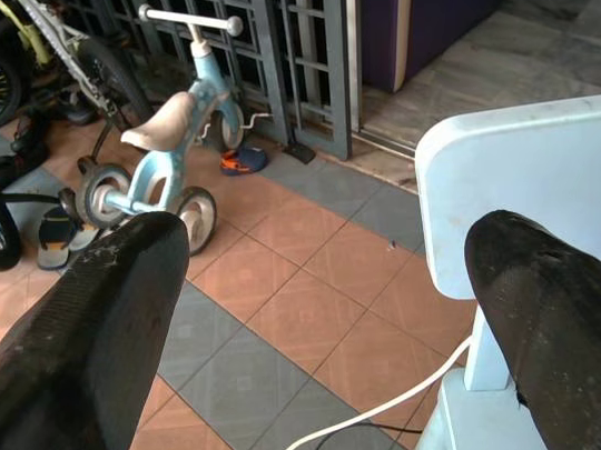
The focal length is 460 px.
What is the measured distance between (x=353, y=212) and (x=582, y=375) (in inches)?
42.30

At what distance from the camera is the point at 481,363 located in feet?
1.579

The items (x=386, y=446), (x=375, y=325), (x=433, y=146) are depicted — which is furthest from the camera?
(x=375, y=325)

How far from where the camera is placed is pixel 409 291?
3.197 ft

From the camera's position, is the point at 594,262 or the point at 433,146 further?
the point at 433,146

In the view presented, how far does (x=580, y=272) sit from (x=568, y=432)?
25 millimetres

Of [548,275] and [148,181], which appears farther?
[148,181]

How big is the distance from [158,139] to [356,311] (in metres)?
0.596

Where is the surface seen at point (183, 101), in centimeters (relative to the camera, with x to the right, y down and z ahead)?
(-29.1, -30.6, 110.4)

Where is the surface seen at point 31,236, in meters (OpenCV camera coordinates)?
(-0.725, 0.030, 1.211)

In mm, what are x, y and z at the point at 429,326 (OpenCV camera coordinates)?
(262, 207, 921)

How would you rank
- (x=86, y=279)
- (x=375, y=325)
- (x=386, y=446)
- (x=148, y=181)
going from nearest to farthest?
1. (x=86, y=279)
2. (x=386, y=446)
3. (x=375, y=325)
4. (x=148, y=181)

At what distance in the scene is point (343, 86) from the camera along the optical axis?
108.0 centimetres

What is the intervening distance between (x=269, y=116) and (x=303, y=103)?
11.0 cm

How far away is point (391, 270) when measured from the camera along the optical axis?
101.1 cm

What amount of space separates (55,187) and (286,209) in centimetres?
71.5

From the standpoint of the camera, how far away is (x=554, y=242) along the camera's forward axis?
3.11 inches

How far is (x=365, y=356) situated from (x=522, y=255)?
86.5cm

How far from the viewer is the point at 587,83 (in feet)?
4.360

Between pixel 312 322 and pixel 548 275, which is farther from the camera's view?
pixel 312 322

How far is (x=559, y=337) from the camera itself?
69 millimetres

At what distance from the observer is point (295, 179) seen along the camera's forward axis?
4.059 ft

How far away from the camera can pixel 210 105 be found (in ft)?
3.837
